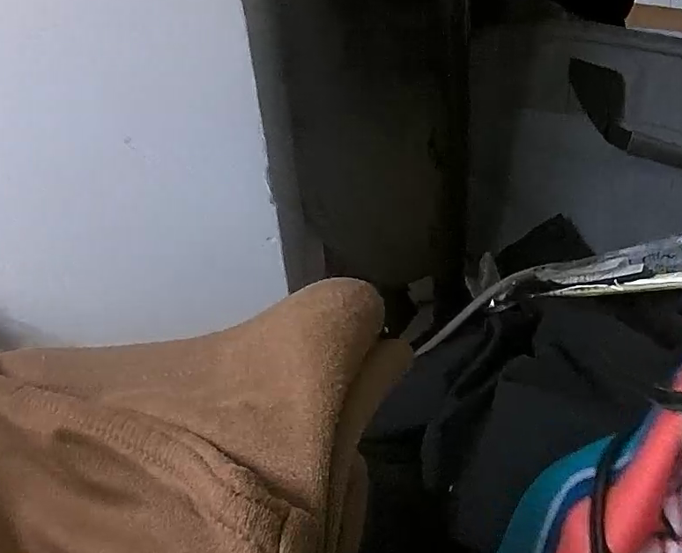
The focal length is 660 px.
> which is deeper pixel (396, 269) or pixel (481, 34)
pixel (396, 269)
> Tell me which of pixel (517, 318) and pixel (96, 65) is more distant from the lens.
pixel (517, 318)
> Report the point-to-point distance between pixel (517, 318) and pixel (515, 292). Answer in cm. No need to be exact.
7
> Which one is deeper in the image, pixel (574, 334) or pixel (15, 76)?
pixel (574, 334)
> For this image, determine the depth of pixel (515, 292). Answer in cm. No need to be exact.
49
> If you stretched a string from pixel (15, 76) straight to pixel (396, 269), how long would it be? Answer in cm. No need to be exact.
41
